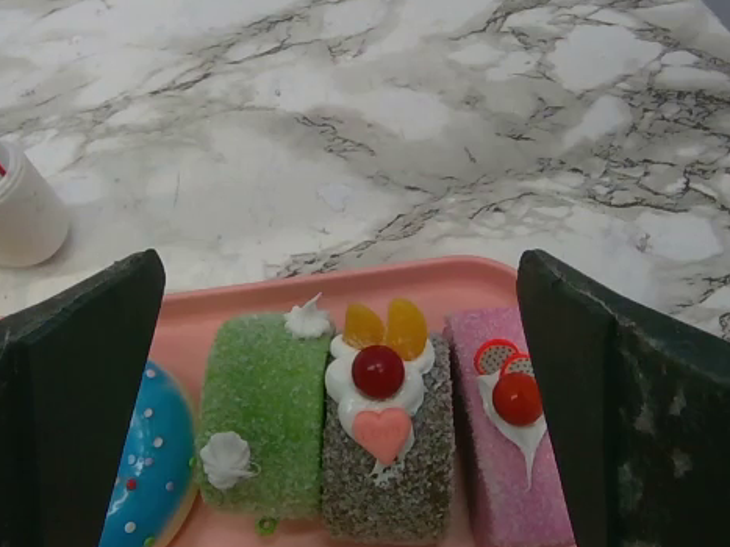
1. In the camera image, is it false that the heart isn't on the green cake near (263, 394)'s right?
yes
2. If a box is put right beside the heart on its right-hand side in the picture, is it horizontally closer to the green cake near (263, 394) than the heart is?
no
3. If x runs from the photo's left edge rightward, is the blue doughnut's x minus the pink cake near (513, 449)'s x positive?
no
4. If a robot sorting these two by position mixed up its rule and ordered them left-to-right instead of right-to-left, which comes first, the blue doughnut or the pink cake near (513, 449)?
the blue doughnut
